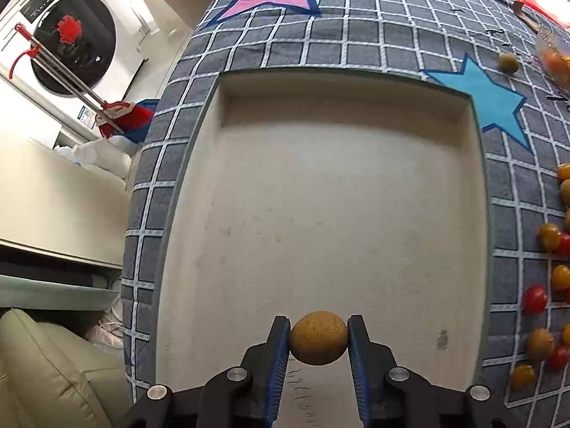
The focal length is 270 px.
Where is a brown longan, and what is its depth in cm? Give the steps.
Pixel: (318, 337)
Edges: (318, 310), (318, 365)
Size in the image = 365 − 310 = 55 px
Real size ≈ 2.3 cm
Depth = focal length × real size / size in the image = 270 × 2.3 / 55 = 11.3 cm
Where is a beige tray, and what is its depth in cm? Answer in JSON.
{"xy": [324, 201], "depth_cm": 18.1}
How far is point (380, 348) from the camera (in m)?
0.093
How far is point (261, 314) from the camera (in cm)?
17.1
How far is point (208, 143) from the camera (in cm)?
17.9
